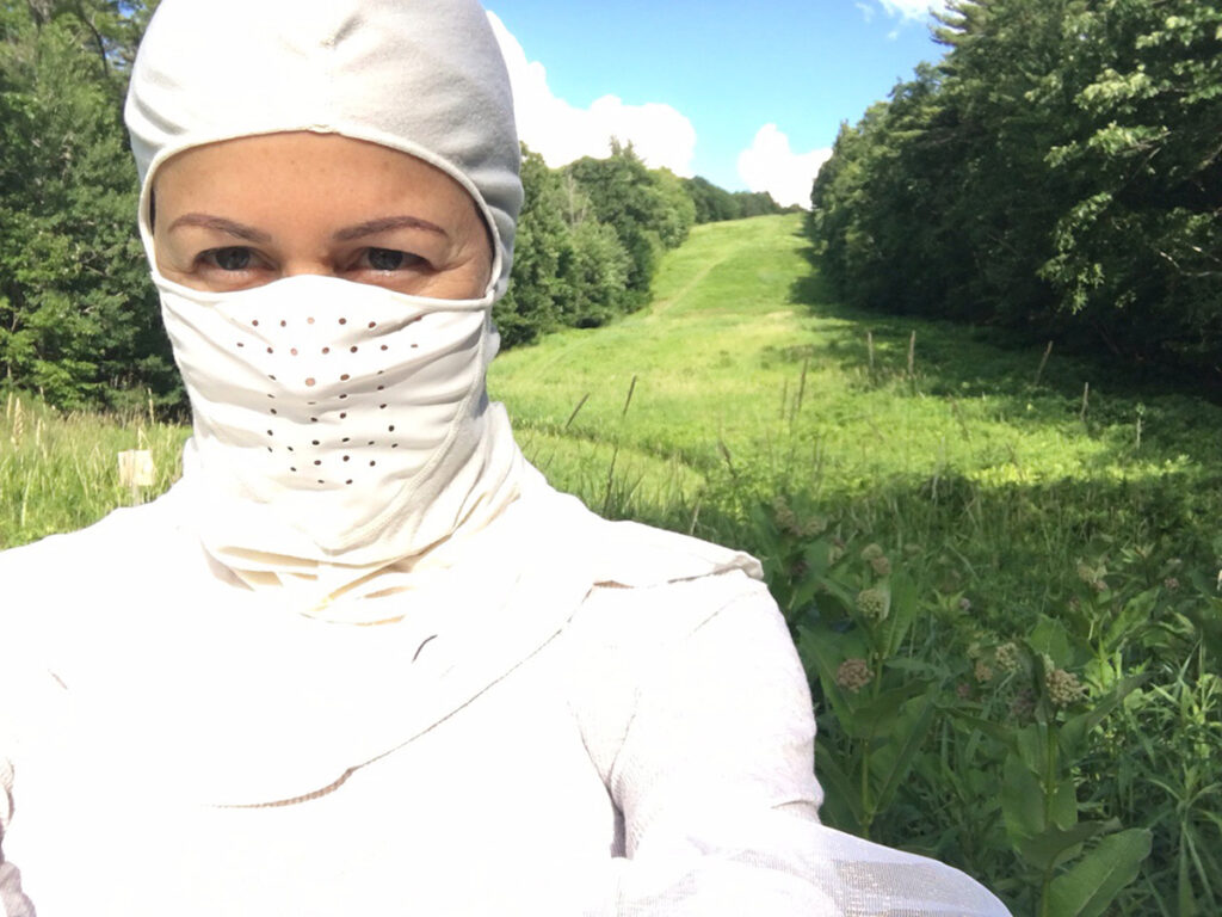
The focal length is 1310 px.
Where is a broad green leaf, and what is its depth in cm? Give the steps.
Location: (906, 751)
Opposite edges: (878, 810), (930, 696)
Apparent size = √((930 − 878)² + (810 − 696)²) = 125 px
Real size ≈ 12.0 cm
Depth = focal length × real size ÷ apparent size = 1310 × 12.0 ÷ 125 = 125.8 cm
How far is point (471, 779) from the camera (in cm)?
93.3
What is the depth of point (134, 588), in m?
1.047
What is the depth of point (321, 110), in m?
1.004
